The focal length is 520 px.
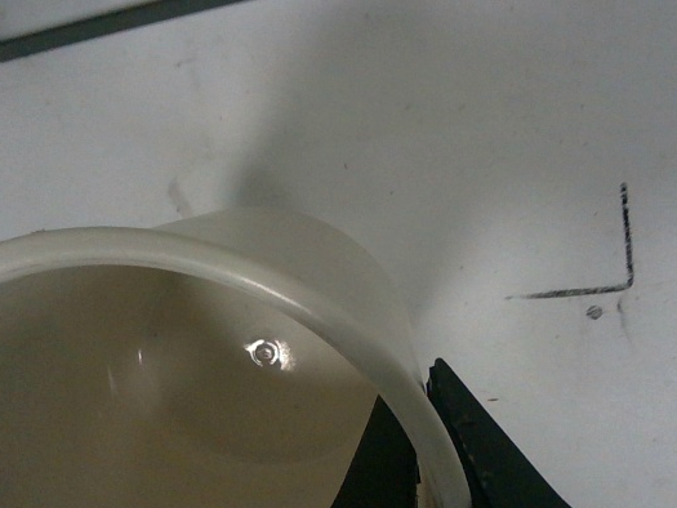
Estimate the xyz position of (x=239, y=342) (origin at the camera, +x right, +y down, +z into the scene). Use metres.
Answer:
(-0.032, 0.028, 0.167)

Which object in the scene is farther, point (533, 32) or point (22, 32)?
point (22, 32)

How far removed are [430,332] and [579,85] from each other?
102 millimetres

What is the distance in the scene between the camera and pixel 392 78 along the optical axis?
188 millimetres

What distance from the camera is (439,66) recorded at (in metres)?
0.184

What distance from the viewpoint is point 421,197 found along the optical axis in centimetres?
18.9

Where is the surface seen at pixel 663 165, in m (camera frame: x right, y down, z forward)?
(0.110, -0.030, 0.170)

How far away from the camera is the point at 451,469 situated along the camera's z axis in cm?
7.2

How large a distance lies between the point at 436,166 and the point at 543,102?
43mm

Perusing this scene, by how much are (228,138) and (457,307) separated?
0.110 metres

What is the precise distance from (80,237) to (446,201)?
0.141 m

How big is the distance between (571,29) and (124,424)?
19.2 centimetres

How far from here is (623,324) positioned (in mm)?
175

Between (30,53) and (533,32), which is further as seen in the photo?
(30,53)

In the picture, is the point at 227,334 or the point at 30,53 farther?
the point at 30,53

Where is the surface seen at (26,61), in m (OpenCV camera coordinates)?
(-0.134, -0.083, 0.224)

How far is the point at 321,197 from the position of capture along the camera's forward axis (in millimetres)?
197

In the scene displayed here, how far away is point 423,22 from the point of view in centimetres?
18.5

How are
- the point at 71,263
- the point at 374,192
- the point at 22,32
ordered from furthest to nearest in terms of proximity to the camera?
the point at 22,32, the point at 374,192, the point at 71,263

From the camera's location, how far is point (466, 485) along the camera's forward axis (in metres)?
0.069

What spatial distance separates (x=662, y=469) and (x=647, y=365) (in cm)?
3.8

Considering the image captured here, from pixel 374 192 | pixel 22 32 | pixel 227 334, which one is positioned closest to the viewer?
pixel 227 334

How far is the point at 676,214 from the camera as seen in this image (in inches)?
6.67
